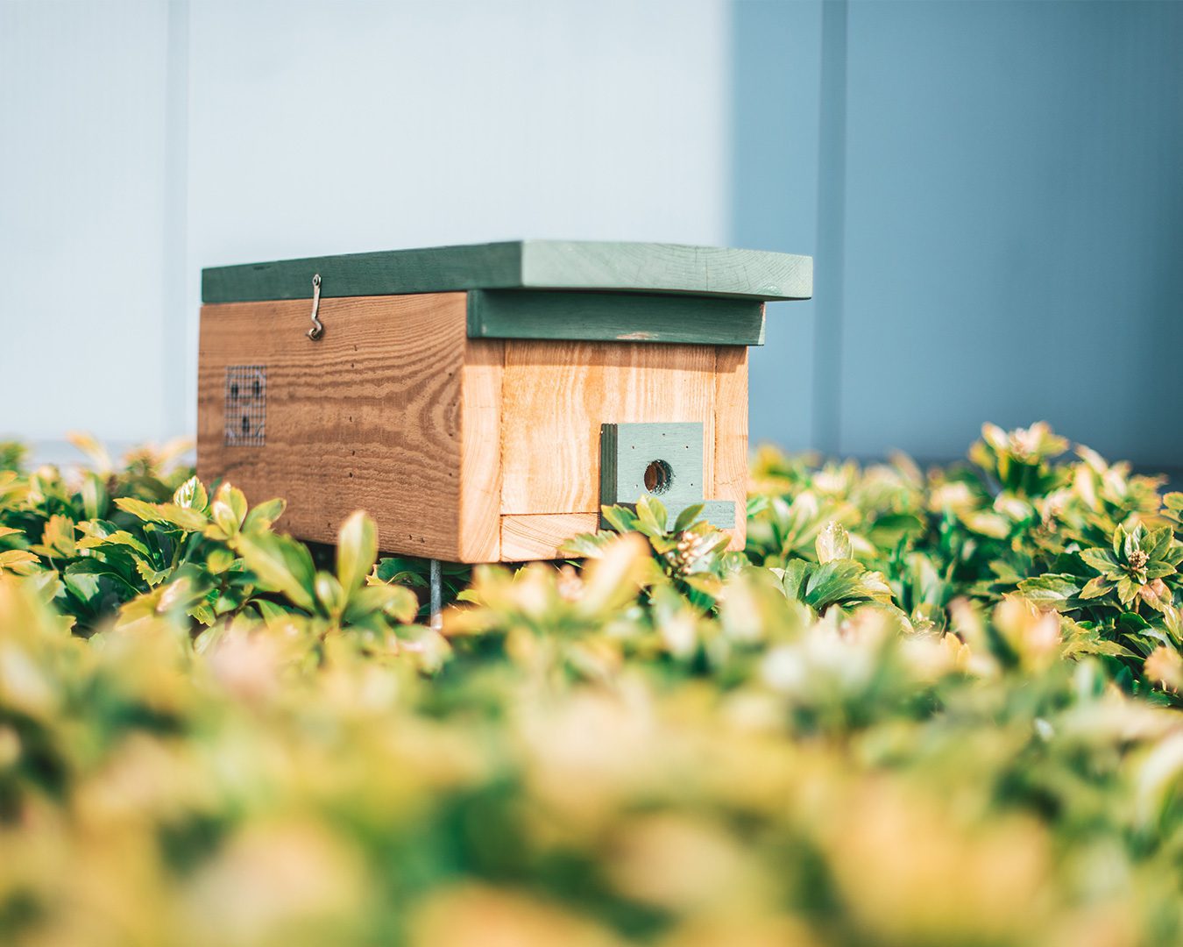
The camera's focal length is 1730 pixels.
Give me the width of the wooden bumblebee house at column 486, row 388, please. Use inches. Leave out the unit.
7.4
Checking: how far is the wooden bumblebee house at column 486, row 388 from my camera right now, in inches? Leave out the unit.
38.9
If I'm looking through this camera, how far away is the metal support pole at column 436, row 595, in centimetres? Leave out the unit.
102.1
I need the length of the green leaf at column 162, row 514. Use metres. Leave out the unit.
0.053
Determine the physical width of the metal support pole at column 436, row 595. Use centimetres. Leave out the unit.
0.6
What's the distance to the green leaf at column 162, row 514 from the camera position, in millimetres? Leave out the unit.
981
